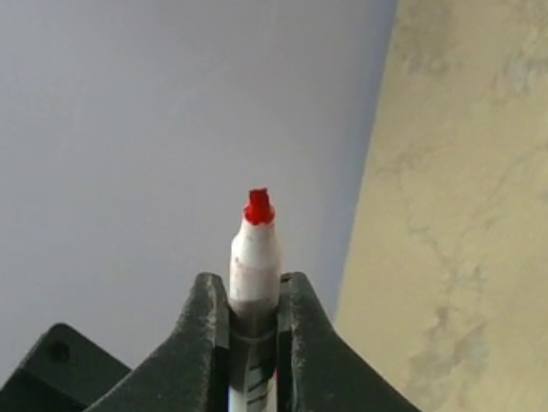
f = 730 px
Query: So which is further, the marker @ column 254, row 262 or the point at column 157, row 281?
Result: The point at column 157, row 281 lies farther out.
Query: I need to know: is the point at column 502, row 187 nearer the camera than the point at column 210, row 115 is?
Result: yes
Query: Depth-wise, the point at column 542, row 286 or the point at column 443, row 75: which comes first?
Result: The closer one is the point at column 542, row 286.
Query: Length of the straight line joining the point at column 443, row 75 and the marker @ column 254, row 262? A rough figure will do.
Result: Estimated: 22 in.
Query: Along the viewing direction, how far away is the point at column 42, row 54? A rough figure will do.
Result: Depth: 26 in.
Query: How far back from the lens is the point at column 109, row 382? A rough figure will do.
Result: Estimated at 9 in.
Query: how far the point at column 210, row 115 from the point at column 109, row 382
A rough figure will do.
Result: ~19 in
